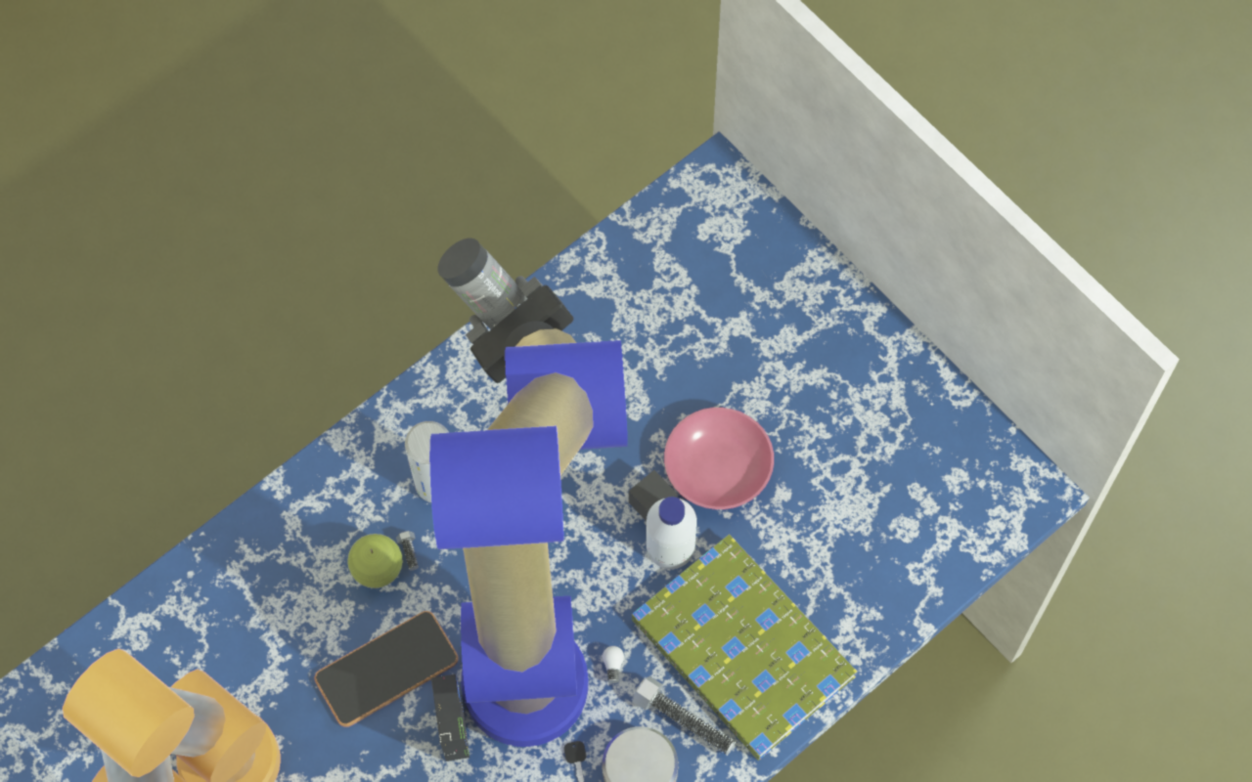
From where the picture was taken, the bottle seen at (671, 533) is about 8.3 feet away.
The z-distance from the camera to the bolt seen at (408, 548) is 8.6 feet.
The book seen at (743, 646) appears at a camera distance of 8.4 feet.
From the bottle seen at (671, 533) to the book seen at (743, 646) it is 0.5 feet.
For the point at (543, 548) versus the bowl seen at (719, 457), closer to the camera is the point at (543, 548).
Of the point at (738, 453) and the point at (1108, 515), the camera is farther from the point at (1108, 515).
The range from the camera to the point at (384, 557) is 8.4 feet.
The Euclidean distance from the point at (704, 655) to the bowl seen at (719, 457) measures 0.8 feet.
